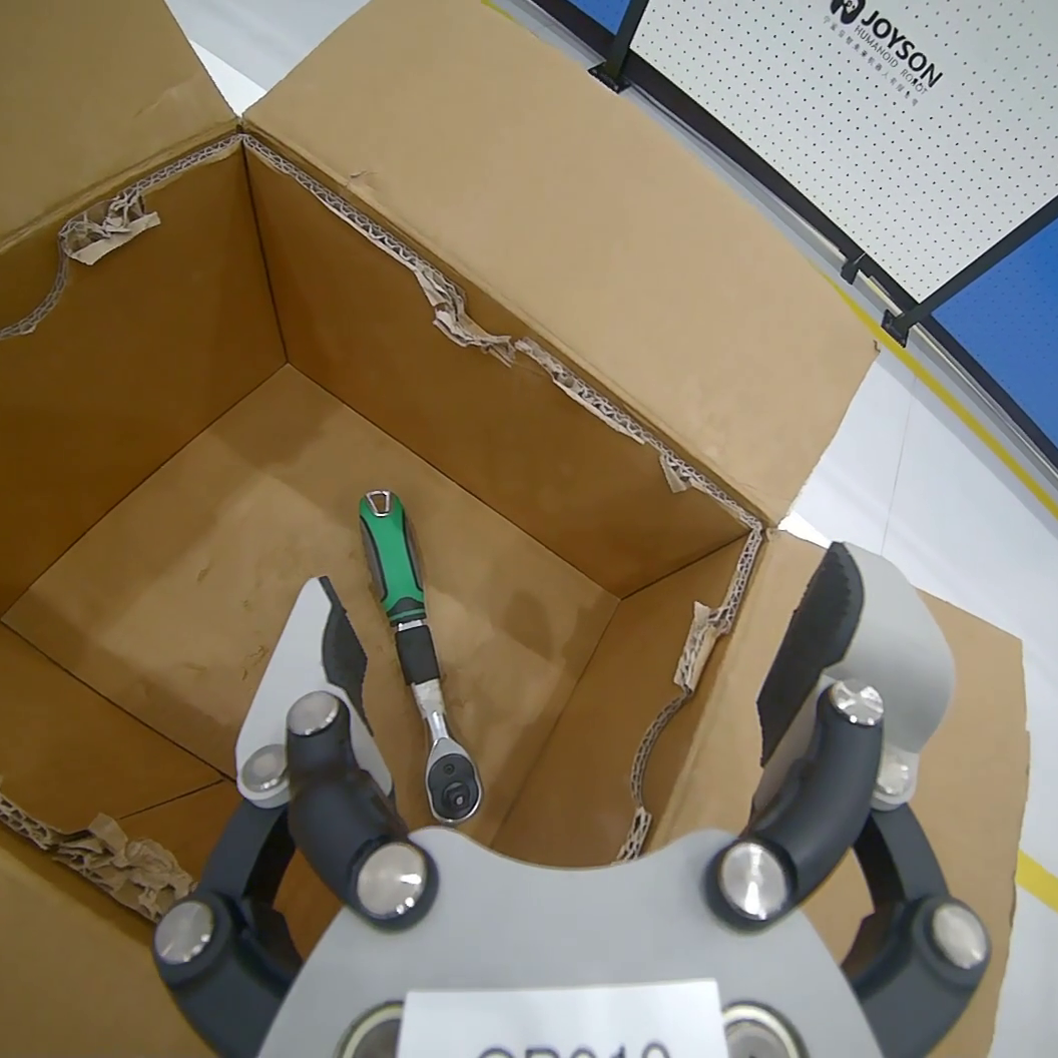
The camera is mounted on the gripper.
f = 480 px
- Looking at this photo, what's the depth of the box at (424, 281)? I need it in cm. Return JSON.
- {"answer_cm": 20.9}
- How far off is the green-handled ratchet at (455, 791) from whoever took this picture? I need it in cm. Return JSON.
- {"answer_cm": 25.9}
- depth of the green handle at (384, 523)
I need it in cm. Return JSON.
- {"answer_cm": 28.8}
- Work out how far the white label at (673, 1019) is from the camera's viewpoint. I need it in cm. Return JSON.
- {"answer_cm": 5.0}
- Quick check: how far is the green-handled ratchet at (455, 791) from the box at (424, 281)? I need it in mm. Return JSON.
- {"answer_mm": 255}
